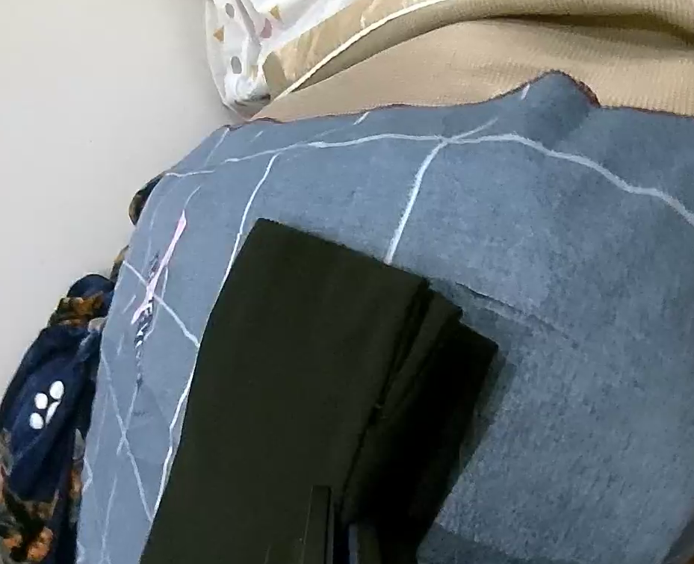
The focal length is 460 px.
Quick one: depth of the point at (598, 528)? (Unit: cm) The range from the camera to the point at (598, 528) is 8.2 cm.
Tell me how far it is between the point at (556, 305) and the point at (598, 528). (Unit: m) The distance separating the point at (556, 305) and the point at (598, 528) is roughly 0.054 m.
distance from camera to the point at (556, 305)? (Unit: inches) The range from the camera to the point at (556, 305) is 4.0 in.
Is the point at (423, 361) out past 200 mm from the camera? no
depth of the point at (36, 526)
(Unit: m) The point at (36, 526) has a depth from the camera of 0.454 m.
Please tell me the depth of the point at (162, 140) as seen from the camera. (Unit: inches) The distance between the lens and the point at (162, 140) is 26.5 in.
